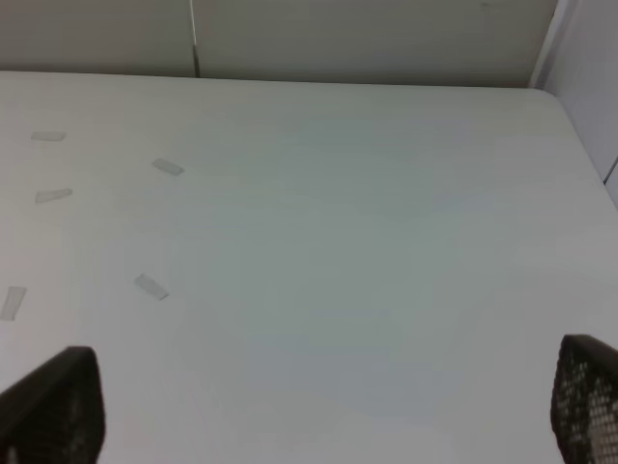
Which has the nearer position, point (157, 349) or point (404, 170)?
point (157, 349)

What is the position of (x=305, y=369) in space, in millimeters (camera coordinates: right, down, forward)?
(-4, 99, 428)

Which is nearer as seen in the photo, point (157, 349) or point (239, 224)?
point (157, 349)

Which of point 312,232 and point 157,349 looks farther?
point 312,232

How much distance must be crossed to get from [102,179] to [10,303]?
14.9 centimetres

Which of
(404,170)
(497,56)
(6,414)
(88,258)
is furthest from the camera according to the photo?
(497,56)

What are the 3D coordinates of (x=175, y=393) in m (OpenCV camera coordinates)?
(-0.094, 0.111, 0.410)

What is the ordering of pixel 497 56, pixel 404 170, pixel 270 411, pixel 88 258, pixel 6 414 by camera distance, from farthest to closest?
pixel 497 56 > pixel 404 170 > pixel 88 258 > pixel 270 411 > pixel 6 414

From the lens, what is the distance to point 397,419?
0.406 meters

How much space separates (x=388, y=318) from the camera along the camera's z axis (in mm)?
463

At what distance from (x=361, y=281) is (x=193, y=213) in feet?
0.541

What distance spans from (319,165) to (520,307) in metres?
0.232

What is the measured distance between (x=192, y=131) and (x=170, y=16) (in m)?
0.146

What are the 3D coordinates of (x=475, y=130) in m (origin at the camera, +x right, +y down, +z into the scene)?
(0.179, -0.113, 0.643)

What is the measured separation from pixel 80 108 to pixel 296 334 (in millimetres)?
362

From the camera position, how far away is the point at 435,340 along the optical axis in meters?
0.451

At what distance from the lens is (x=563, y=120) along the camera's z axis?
2.183 ft

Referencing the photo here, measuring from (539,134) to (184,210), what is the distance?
0.388 meters

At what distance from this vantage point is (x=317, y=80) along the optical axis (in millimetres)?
728

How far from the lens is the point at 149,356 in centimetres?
42.9

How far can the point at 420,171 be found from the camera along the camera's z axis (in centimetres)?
58.9

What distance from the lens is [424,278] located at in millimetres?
493

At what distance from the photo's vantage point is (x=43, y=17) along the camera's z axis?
65.4cm
